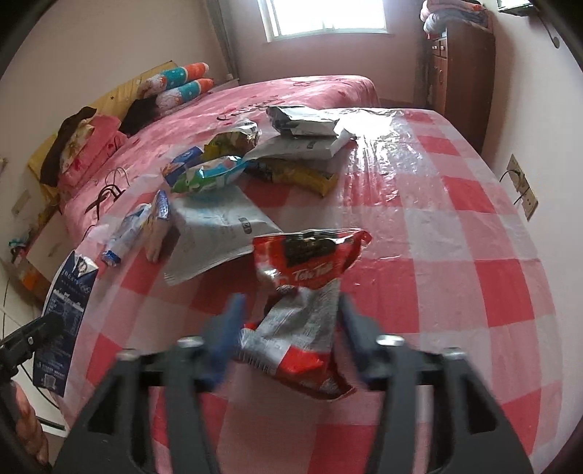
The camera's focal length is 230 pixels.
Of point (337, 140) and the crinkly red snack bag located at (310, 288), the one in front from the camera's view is the crinkly red snack bag located at (310, 288).
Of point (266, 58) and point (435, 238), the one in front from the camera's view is point (435, 238).
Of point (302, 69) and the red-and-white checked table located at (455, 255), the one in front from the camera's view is the red-and-white checked table located at (455, 255).
